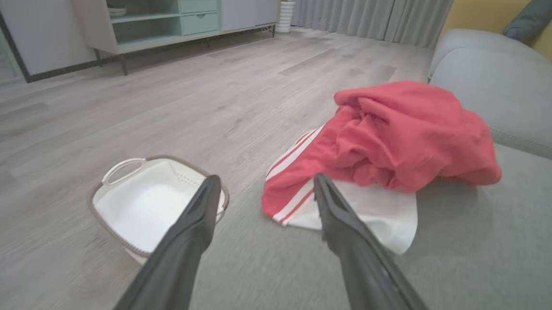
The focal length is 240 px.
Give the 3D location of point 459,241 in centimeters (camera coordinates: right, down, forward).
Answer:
(17.0, 8.0, 21.7)

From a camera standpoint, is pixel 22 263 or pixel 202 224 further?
pixel 22 263

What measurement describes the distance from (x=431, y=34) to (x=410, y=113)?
371.4 centimetres

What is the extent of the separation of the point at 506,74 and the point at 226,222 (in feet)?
3.50

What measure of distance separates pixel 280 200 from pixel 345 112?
0.402ft

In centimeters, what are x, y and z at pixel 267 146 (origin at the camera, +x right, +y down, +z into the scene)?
(-3.6, -3.5, 99.7)

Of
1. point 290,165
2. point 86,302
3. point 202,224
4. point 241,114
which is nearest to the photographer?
point 202,224

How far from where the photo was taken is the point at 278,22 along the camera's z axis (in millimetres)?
3070

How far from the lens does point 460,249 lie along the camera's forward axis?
21.0 centimetres

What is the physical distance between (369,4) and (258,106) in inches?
114.98

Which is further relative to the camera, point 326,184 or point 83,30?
point 83,30

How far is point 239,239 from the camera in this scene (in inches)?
8.92

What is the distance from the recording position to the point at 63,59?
1495 millimetres

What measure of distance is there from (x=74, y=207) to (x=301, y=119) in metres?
0.98

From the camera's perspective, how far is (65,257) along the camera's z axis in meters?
0.54

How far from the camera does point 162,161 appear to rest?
63.8 centimetres

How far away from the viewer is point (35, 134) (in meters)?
0.95

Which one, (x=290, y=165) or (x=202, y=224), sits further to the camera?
(x=290, y=165)

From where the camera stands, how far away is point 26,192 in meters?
0.69

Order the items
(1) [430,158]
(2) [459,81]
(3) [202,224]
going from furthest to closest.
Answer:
(2) [459,81], (1) [430,158], (3) [202,224]

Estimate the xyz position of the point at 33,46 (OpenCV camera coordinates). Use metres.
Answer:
(-1.509, -0.683, 1.332)

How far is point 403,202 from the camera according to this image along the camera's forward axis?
229 mm

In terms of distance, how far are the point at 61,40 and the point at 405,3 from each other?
364.4 centimetres
